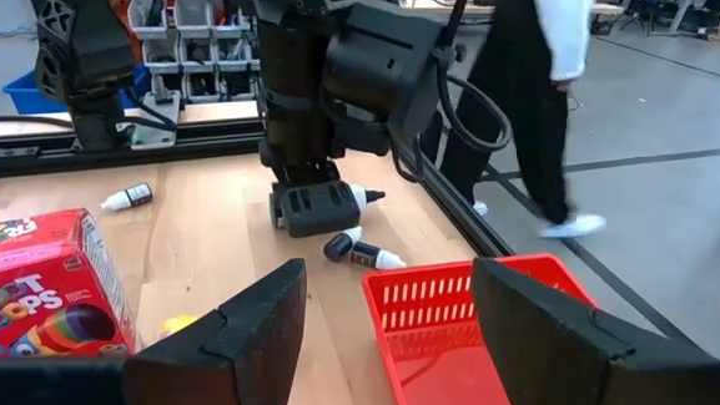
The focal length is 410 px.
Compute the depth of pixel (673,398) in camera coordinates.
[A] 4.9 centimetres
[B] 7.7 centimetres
A

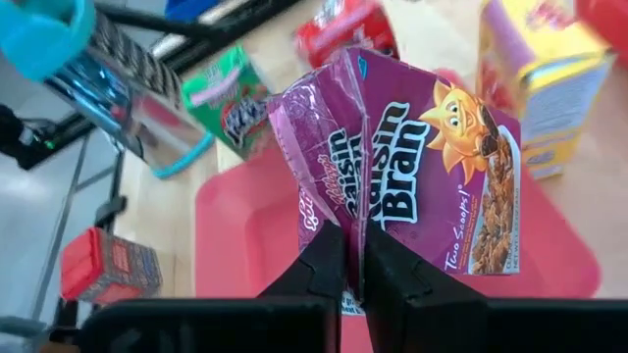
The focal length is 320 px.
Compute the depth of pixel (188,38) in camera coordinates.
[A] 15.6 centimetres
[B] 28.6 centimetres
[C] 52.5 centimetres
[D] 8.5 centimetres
C

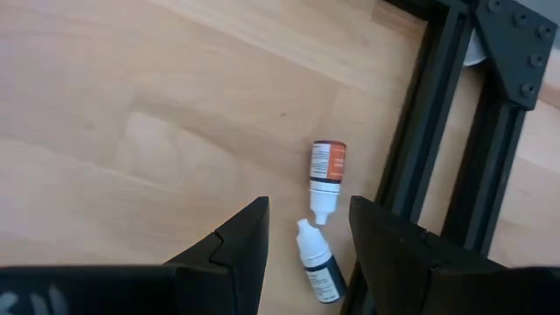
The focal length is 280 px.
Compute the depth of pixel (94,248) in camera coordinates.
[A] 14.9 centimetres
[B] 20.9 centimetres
A

